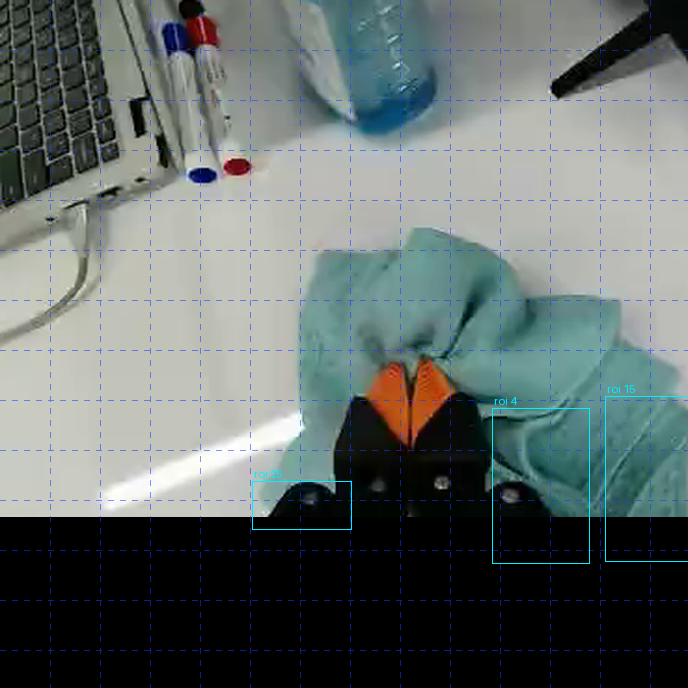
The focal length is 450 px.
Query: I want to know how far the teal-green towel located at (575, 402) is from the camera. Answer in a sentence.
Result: Seen from the camera, the teal-green towel located at (575, 402) lies at a depth of 17.1cm.
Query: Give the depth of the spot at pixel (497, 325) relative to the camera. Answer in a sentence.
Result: The scene depth at the spot at pixel (497, 325) is 17.3cm.
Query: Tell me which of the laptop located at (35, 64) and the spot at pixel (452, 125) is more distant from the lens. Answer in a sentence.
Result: Depth comparison of the laptop located at (35, 64) and the spot at pixel (452, 125): the farther is the laptop located at (35, 64).
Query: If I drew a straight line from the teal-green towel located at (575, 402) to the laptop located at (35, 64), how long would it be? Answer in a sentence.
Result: The 3D distance between the teal-green towel located at (575, 402) and the laptop located at (35, 64) comes to 40.4cm.
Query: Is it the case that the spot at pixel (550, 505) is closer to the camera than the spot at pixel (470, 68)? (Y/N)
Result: Y
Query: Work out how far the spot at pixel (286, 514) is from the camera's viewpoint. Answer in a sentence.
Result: From the viewpoint of this photo, the spot at pixel (286, 514) is 11.5cm away.
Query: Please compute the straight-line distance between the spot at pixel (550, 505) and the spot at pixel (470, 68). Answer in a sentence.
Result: The estimated distance from the spot at pixel (470, 68) to the spot at pixel (550, 505) is 24.0cm.
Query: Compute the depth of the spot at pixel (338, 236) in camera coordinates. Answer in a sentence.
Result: The spot at pixel (338, 236) appears at a camera distance of 25.7cm.
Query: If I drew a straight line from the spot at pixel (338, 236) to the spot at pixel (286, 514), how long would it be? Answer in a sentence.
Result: The Euclidean distance from the spot at pixel (338, 236) to the spot at pixel (286, 514) measures 16.4cm.
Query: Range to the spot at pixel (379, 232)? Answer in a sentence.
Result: Relative to the camera, the spot at pixel (379, 232) sits at a depth of 25.1cm.
